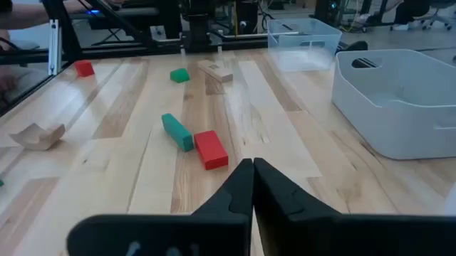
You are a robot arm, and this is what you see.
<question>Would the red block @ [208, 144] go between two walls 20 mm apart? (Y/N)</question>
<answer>N</answer>
